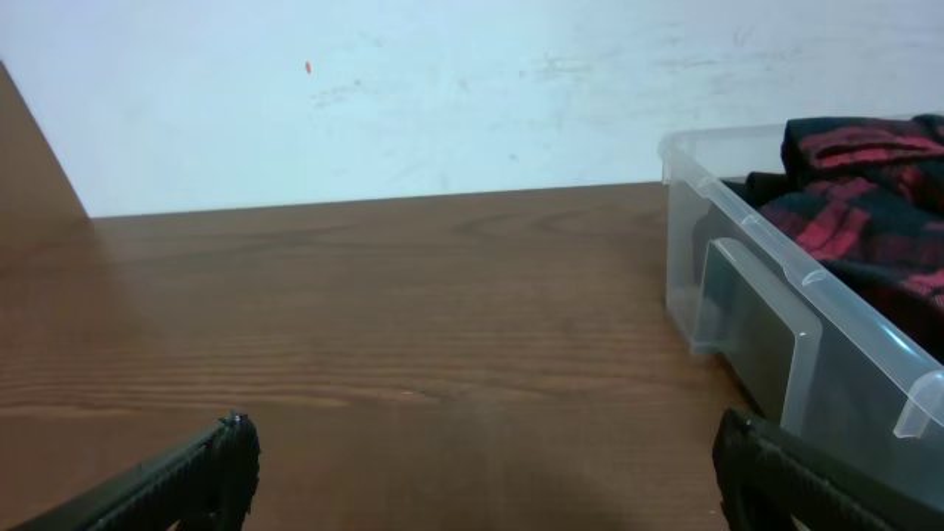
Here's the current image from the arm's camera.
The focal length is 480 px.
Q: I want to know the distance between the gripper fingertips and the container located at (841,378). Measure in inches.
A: about 7.5 inches
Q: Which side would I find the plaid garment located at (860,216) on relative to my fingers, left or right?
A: right
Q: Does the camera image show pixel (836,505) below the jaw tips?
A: yes
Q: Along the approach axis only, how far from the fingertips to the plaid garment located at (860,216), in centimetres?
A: about 14.7 centimetres
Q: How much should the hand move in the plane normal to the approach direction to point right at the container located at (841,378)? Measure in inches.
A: 6.2 inches right / 2.4 inches down
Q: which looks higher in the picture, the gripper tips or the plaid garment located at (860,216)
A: the plaid garment located at (860,216)
